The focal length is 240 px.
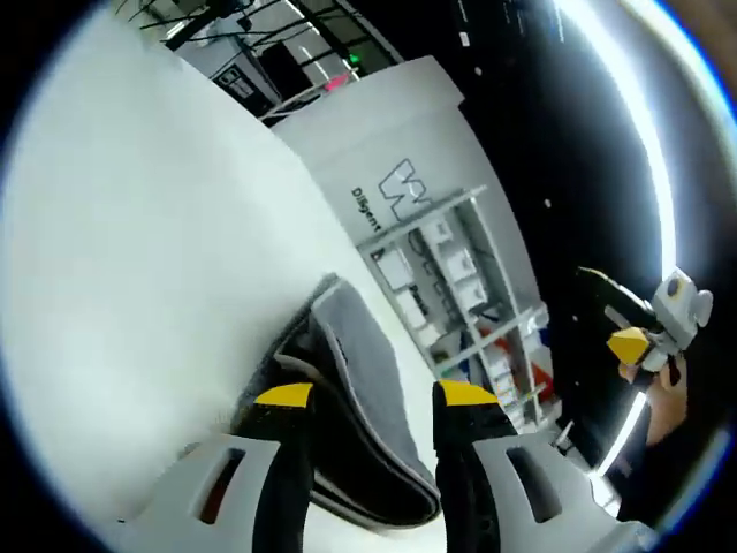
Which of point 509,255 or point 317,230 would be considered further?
point 509,255

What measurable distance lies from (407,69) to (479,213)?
1.984 metres

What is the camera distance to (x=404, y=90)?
7.347ft

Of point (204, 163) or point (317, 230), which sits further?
point (317, 230)

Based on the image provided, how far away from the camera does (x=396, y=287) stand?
2.521 metres

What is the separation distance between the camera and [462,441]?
0.203ft

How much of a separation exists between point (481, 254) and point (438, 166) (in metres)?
1.121

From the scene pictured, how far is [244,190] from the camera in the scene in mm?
242

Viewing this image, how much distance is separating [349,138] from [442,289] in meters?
2.077

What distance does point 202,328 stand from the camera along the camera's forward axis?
0.344 ft

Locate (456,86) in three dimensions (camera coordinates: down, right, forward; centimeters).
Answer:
(-234.7, 103.8, 223.5)

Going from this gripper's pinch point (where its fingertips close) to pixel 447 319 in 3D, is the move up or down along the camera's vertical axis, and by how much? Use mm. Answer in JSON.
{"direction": "down", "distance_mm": 513}

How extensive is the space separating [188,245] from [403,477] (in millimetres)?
188

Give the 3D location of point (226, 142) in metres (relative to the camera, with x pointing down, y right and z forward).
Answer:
(-0.173, -0.190, 0.240)

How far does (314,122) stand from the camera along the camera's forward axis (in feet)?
7.521

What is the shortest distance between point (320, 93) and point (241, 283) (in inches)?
116.49

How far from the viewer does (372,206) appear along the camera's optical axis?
263.9cm

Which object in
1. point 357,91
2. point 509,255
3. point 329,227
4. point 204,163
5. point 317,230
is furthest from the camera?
point 509,255

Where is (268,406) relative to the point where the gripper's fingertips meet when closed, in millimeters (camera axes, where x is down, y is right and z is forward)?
(1, -39, -43)

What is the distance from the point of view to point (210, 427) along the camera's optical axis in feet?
0.243

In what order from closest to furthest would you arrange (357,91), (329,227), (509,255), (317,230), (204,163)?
1. (204,163)
2. (317,230)
3. (329,227)
4. (357,91)
5. (509,255)

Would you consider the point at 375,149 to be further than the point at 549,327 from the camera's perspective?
No

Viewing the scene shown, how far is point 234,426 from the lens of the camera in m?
0.087

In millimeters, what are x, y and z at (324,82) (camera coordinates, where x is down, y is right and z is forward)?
(-2618, -662, 2497)

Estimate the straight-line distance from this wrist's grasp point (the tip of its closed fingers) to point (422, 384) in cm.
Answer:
66.8

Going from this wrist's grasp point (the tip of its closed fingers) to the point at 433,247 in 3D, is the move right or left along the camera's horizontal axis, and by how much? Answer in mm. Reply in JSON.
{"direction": "right", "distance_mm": 558}

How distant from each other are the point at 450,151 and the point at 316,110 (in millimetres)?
1632
